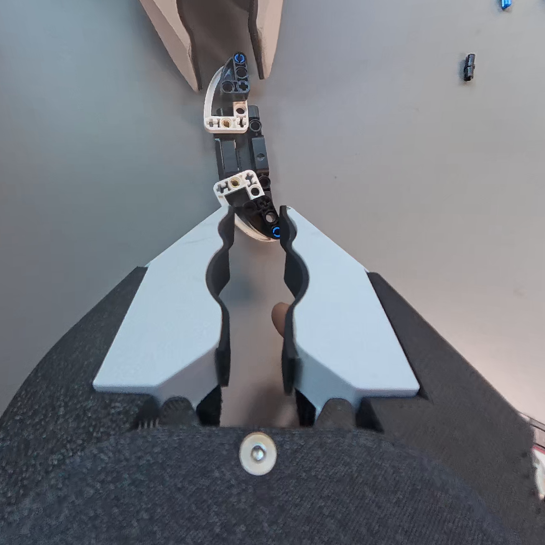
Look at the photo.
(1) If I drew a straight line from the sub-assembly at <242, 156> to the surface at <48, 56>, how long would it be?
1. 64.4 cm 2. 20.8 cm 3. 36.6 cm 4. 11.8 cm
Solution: 4. 11.8 cm
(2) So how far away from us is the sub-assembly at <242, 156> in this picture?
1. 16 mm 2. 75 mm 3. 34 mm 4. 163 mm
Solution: 4. 163 mm
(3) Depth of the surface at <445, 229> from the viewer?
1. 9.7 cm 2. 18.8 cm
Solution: 2. 18.8 cm
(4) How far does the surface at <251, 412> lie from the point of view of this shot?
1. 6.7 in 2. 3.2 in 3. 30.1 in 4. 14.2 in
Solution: 1. 6.7 in
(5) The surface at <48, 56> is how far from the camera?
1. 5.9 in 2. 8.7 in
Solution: 1. 5.9 in
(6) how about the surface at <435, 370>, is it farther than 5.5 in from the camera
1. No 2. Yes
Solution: 1. No
